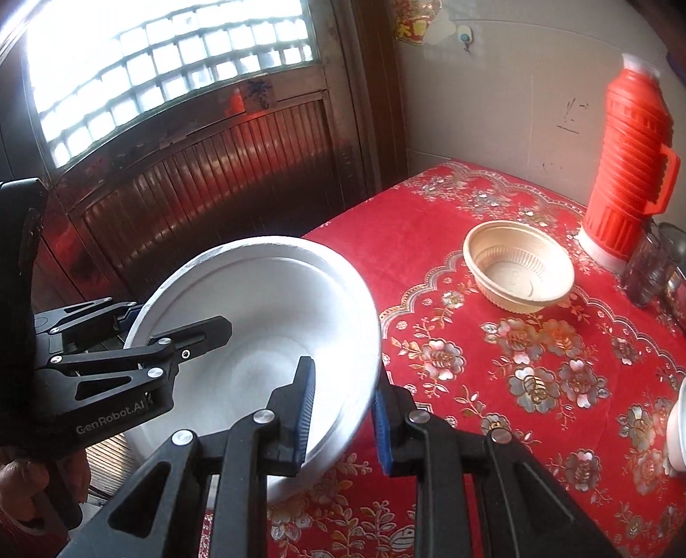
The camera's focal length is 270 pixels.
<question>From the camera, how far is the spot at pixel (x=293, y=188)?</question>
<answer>0.644 m</answer>
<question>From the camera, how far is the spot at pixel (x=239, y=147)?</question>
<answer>0.509 m</answer>
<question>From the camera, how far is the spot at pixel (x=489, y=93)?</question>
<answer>0.459 m</answer>
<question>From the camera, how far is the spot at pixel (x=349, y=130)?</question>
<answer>0.660 m</answer>
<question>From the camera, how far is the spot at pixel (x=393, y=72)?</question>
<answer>0.590 m</answer>
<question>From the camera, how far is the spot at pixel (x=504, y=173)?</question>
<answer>0.546 m</answer>
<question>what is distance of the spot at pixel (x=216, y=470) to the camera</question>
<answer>0.060 m</answer>
